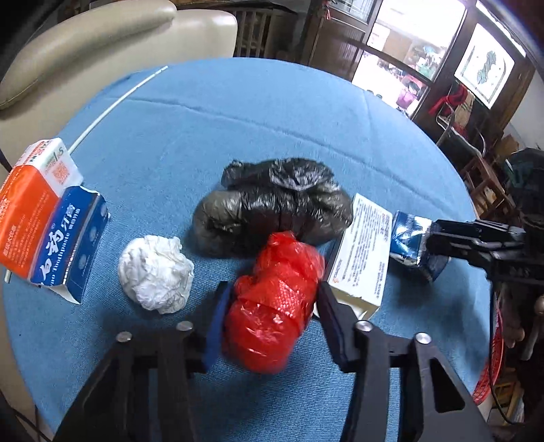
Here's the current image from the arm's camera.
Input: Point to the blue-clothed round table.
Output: (272,119)
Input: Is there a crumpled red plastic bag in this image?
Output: Yes
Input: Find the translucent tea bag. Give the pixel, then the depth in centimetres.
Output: Translucent tea bag not visible
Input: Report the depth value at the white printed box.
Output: 15.2 cm
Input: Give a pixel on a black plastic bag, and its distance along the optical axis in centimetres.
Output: (272,204), 12.2 cm
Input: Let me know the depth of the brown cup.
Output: Not visible
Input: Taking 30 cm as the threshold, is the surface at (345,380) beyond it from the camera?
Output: No
